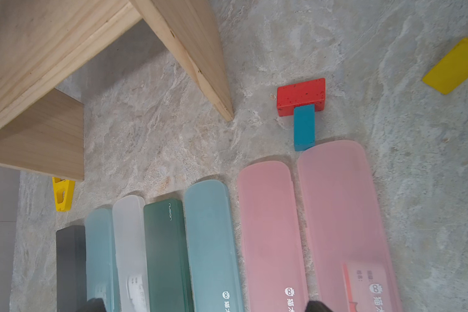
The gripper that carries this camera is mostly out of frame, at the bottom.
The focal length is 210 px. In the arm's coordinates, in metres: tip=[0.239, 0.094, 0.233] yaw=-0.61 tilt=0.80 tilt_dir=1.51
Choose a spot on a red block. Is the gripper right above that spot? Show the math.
Red block: at (305, 93)
Spot straight below the gripper: (282, 257)
Offset right in the image: about 0.046 m
Offset up in the image: about 0.199 m
Image right, in the arm's axes = (cos(yaw), sin(yaw)) = (cos(-0.61), sin(-0.61)) = (0.820, -0.573)
Image up, in the arm's axes = (-sin(yaw), cos(yaw)) = (0.573, 0.820)
Move = offset right * image right + offset up * image up = 0.046 * (0.820, -0.573) + 0.199 * (0.573, 0.820) = (0.152, 0.137) m
New position = tip + move = (0.239, 0.094) + (0.152, 0.137) = (0.391, 0.231) m
Length of the move = sqrt(0.152^2 + 0.137^2) = 0.205 m
Lined up (within 0.02 m)? 0.205 >= 0.02, so no
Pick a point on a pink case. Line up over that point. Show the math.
Pink case: at (272, 243)
Spot straight below the gripper: (282, 257)
Offset right in the image: about -0.013 m
Offset up in the image: about 0.017 m
Image right, in the arm's axes = (cos(yaw), sin(yaw)) = (cos(-0.61), sin(-0.61)) = (0.820, -0.573)
Image up, in the arm's axes = (-sin(yaw), cos(yaw)) = (0.573, 0.820)
Move = offset right * image right + offset up * image up = -0.013 * (0.820, -0.573) + 0.017 * (0.573, 0.820) = (-0.001, 0.021) m
New position = tip + move = (0.239, 0.094) + (-0.001, 0.021) = (0.238, 0.115) m
Length of the move = sqrt((-0.001)^2 + 0.021^2) = 0.021 m
Lined up already (within 0.02 m)? 0.021 >= 0.02, so no
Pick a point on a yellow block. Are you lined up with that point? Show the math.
Yellow block: at (448, 71)
Spot straight below the gripper: (282, 257)
Offset right in the image: about 0.183 m
Offset up in the image: about 0.192 m
Image right, in the arm's axes = (cos(yaw), sin(yaw)) = (cos(-0.61), sin(-0.61)) = (0.820, -0.573)
Image up, in the arm's axes = (-sin(yaw), cos(yaw)) = (0.573, 0.820)
Move = offset right * image right + offset up * image up = 0.183 * (0.820, -0.573) + 0.192 * (0.573, 0.820) = (0.260, 0.053) m
New position = tip + move = (0.239, 0.094) + (0.260, 0.053) = (0.499, 0.147) m
Length of the move = sqrt(0.260^2 + 0.053^2) = 0.265 m
Lined up (within 0.02 m)? 0.265 >= 0.02, so no
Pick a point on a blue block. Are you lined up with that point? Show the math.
Blue block: at (305, 111)
Spot straight below the gripper: (282, 257)
Offset right in the image: about 0.044 m
Offset up in the image: about 0.178 m
Image right, in the arm's axes = (cos(yaw), sin(yaw)) = (cos(-0.61), sin(-0.61)) = (0.820, -0.573)
Image up, in the arm's axes = (-sin(yaw), cos(yaw)) = (0.573, 0.820)
Move = offset right * image right + offset up * image up = 0.044 * (0.820, -0.573) + 0.178 * (0.573, 0.820) = (0.138, 0.121) m
New position = tip + move = (0.239, 0.094) + (0.138, 0.121) = (0.377, 0.215) m
Length of the move = sqrt(0.138^2 + 0.121^2) = 0.184 m
Lined up (within 0.02 m)? 0.184 >= 0.02, so no
